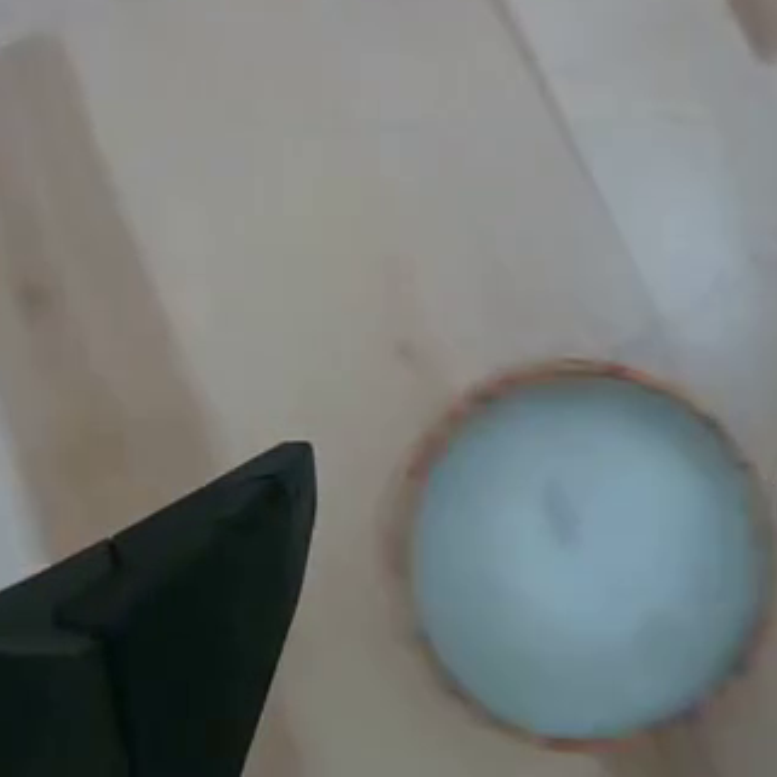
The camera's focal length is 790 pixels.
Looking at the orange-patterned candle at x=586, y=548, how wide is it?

6 centimetres

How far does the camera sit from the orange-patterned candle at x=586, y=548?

13 centimetres

